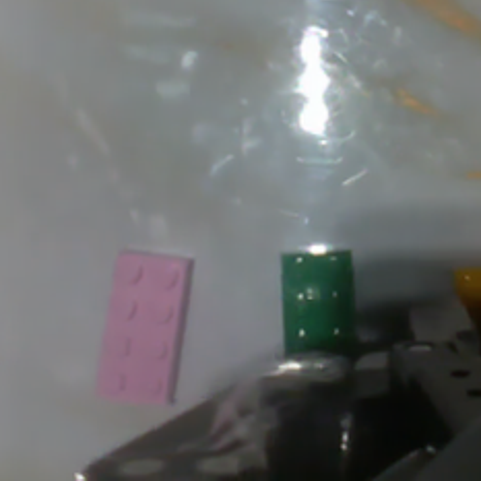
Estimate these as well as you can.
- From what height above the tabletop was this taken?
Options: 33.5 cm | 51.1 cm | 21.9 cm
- 21.9 cm
